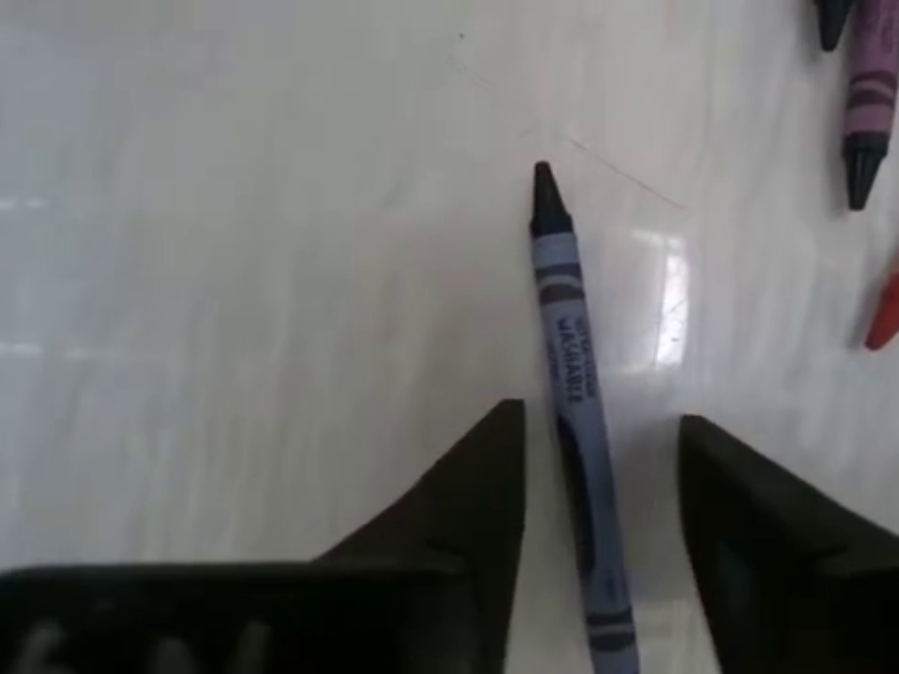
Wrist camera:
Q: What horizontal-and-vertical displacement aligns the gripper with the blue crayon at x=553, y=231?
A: 8 millimeters to the left, then 37 millimeters up
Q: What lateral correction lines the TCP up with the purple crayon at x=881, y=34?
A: 49 millimeters to the right
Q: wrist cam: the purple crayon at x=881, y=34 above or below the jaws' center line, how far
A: 69 millimeters up
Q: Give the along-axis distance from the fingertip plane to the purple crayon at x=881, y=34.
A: 20 millimeters
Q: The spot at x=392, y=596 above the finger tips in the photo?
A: no
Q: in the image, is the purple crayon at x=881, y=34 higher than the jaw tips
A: yes
